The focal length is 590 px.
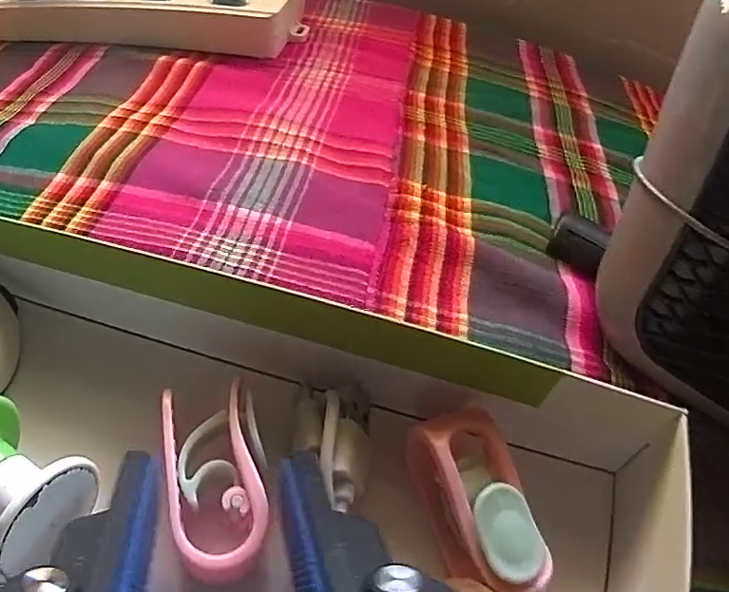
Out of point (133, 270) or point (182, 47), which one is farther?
point (182, 47)

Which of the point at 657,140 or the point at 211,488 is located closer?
the point at 211,488

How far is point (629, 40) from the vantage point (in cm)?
37.7

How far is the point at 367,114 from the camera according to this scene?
10.21 inches

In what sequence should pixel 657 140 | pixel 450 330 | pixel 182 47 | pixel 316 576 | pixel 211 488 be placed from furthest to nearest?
pixel 182 47 → pixel 450 330 → pixel 657 140 → pixel 211 488 → pixel 316 576

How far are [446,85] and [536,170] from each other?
7.4cm

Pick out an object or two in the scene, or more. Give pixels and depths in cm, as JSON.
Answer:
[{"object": "white box", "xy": [651, 542], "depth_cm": 12.1}, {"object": "pink clip", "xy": [219, 508], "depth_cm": 11.7}]

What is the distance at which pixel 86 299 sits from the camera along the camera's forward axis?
0.147m

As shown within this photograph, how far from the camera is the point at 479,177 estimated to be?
9.48 inches

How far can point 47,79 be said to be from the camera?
0.831 feet

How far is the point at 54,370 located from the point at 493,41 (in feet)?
1.075

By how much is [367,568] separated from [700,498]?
5.25 inches

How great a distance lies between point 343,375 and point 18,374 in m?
0.090

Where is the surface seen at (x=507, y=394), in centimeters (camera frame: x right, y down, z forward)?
(3.5, 2.3, 13.7)

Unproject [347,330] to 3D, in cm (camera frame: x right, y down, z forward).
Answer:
(-0.4, 0.8, 13.5)

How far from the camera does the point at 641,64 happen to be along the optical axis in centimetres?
38.4

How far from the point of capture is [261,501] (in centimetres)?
11.5

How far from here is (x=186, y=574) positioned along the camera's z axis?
0.118 metres
